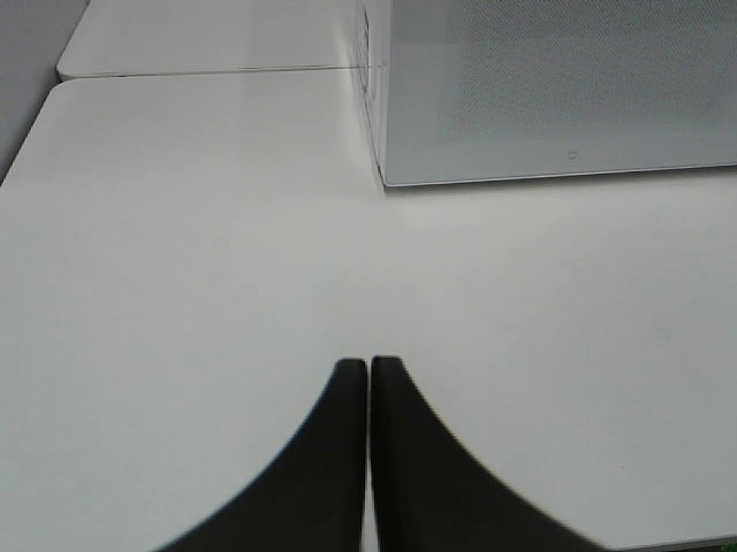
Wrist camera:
does the camera sit more than 20cm from the spot at pixel column 114, row 466
yes
From this vantage point, how far off is the spot at pixel column 510, row 312? (in centimetres) Digits only.
44.9
Give me the range from the camera to the spot at pixel column 78, row 20. (in centimetres) Digits only.
77.1
If you stretched a string from the spot at pixel column 615, row 357 straight to the spot at pixel column 538, row 81, how long would it be? (in centimetres) Digits only.
22.4
What is the depth value of the spot at pixel column 538, row 81? (in centimetres) Digits only.
46.1
how far away is the spot at pixel column 270, row 255 from the spot at pixel column 29, row 489
(in centimetres) Digits only.
23.3
